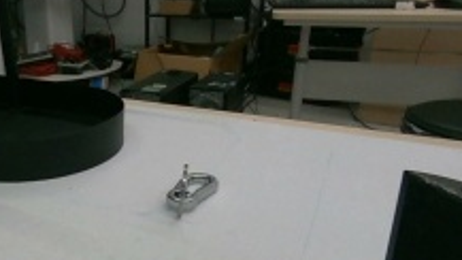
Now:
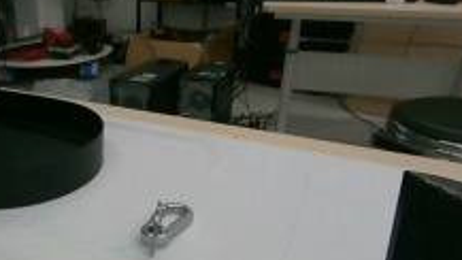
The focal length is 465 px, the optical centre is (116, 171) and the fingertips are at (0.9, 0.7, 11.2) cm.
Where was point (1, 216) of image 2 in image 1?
[24, 187]
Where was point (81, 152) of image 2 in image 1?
[103, 129]
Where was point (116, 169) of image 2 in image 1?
[137, 147]
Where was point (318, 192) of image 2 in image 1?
[342, 165]
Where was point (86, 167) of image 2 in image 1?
[107, 144]
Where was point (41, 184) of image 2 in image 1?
[63, 160]
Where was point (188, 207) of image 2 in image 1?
[213, 177]
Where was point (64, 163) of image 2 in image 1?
[86, 140]
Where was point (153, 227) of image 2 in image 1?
[179, 192]
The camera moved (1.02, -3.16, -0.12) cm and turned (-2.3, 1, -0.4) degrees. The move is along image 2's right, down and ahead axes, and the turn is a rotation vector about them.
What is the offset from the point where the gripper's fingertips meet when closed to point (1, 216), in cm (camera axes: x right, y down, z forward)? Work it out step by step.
Match in image 1: (24, 187)
Lens distortion: small
Without the rotation = (24, 187) rotated by (2.3, -1, 0.4) degrees = (16, 168)
Disparity in y = 168 − 216 = -48 px
Pixels from centre = 168 − 171 = -3 px
Depth = (focal length × move down − pixels from centre × move ahead) / disparity = (465 × (-3.16) − (-3) × (-0.12)) / (-48) = (-1469.4 − 0.36) / (-48) = -1469.76 / (-48) = 30.6 cm
Right of the camera = (x − centre x) × depth / focal length = (1 − 116) × 30.6 / 465 = -7.6 cm
Down from the camera = (y − centre y) × depth / focal length = (216 − 171) × 30.6 / 465 = 3.0 cm
Offset = (right, down, depth) − fingertips = (-7.6, 3.0, 30.6) − (0.9, 0.7, 11.2) = (-8.5, 2.3, 19.4) cm
Between the fingers? no
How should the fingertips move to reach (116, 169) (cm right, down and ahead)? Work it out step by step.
Match in image 1: (137, 147)
Lens distortion: small
Without the rotation = (137, 147) rotated by (2.3, -1, 0.4) degrees = (129, 128)
Disparity in y = 128 − 169 = -41 px
Pixels from centre = 128 − 171 = -43 px
Depth = (focal length × move down − pixels from centre × move ahead) / disparity = (465 × (-3.16) − (-43) × (-0.12)) / (-41) = (-1469.4 − 5.16) / (-41) = -1474.56 / (-41) = 36.0 cm
Right of the camera = (x − centre x) × depth / focal length = (116 − 116) × 36.0 / 465 = 0.0 cm
Down from the camera = (y − centre y) × depth / focal length = (169 − 171) × 36.0 / 465 = -0.2 cm
Offset = (right, down, depth) − fingertips = (0.0, -0.2, 36.0) − (0.9, 0.7, 11.2) = (-0.9, -0.9, 24.8) cm
Between the fingers? no
